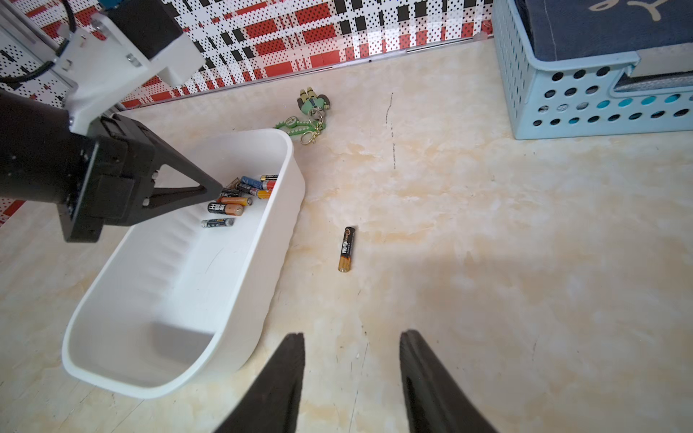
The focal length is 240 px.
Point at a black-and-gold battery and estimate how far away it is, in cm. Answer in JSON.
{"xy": [347, 242], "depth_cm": 24.6}
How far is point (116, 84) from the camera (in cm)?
15.3
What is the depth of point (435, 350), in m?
0.18
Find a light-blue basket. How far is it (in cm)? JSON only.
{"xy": [561, 98], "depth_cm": 21.6}
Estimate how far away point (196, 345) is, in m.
0.24
